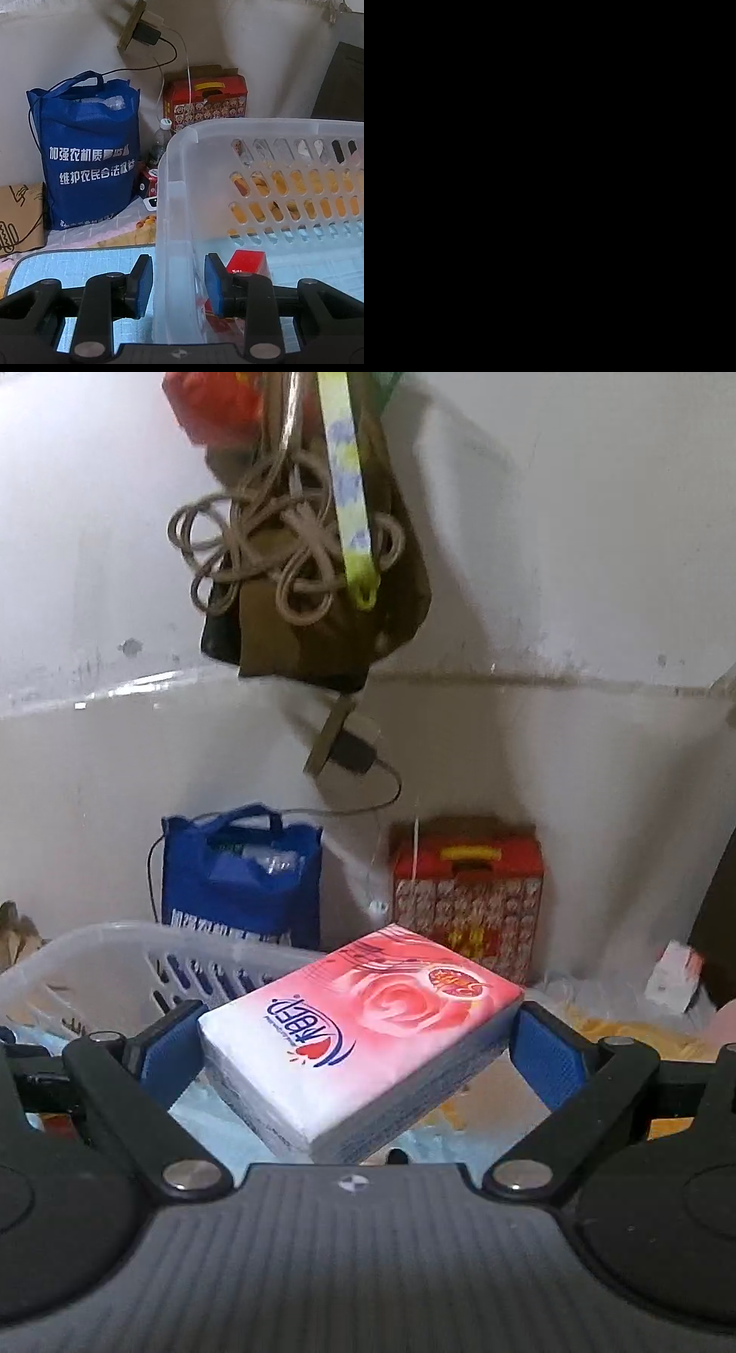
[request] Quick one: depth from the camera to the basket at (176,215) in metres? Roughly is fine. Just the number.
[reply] 0.13
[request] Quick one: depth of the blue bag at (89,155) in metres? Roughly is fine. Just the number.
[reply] 0.64
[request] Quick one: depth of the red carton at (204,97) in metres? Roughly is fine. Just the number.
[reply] 0.83
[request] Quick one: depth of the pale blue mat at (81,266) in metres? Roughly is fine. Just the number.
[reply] 0.25
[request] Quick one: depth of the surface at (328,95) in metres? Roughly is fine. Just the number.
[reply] 1.03
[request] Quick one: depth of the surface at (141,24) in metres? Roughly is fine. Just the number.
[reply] 0.65
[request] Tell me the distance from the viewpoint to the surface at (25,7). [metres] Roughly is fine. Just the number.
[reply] 0.53
